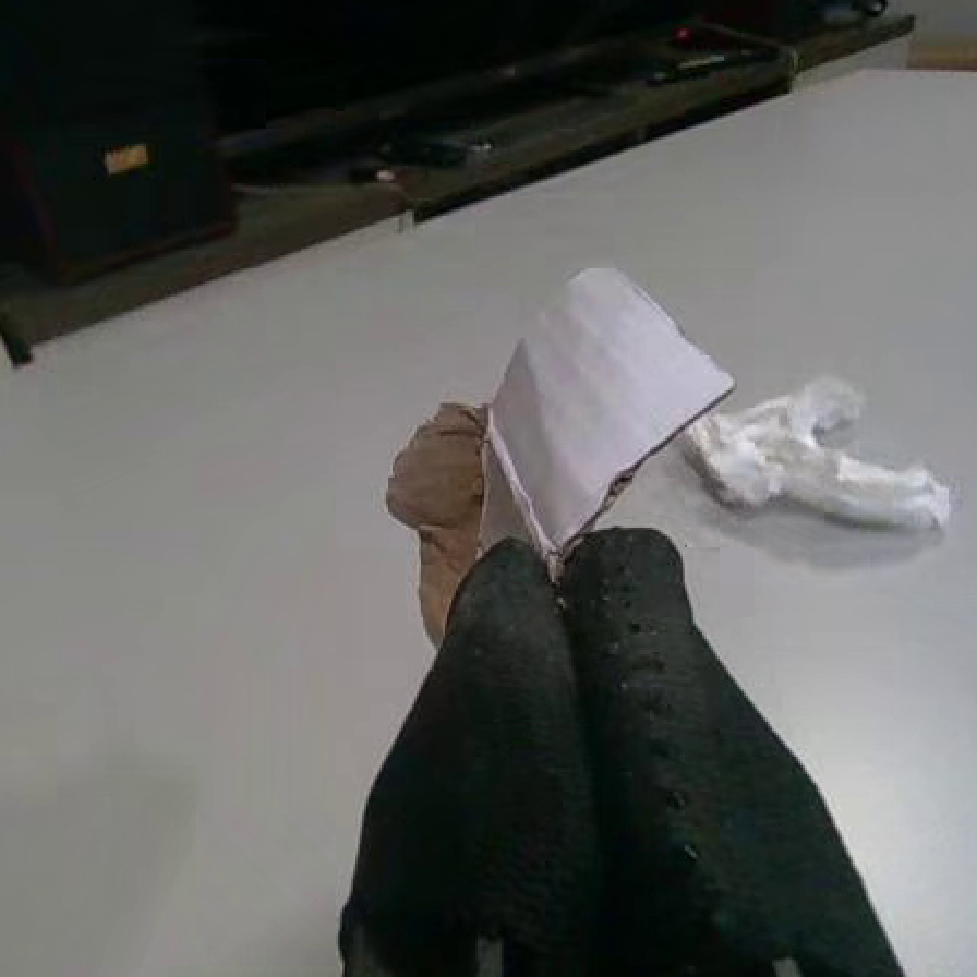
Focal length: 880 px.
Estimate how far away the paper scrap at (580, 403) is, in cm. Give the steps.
True size: about 3.6 cm
Opposite edges: (482, 502), (669, 316)
Apparent size = sqrt((669 - 482)^2 + (502 - 316)^2) = 264 px
Distance from the camera = focal length * true size / apparent size = 880 * 3.6 / 264 = 12.0 cm
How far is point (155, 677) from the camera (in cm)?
29.0
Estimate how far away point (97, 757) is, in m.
0.264
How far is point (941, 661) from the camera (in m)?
0.256
